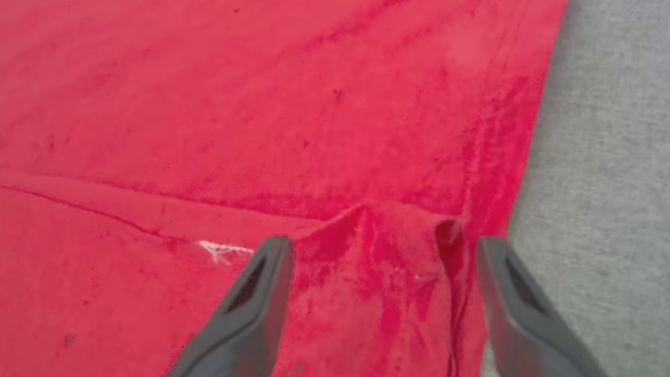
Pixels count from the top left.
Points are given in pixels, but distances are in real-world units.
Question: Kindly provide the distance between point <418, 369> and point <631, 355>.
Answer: 6.0 centimeters

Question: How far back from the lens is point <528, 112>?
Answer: 15.5 centimeters

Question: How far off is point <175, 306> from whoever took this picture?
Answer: 15.7 centimeters

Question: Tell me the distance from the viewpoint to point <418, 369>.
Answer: 12.8 centimeters

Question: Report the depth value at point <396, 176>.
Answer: 15.9 centimeters

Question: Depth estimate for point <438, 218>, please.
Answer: 14.1 centimeters

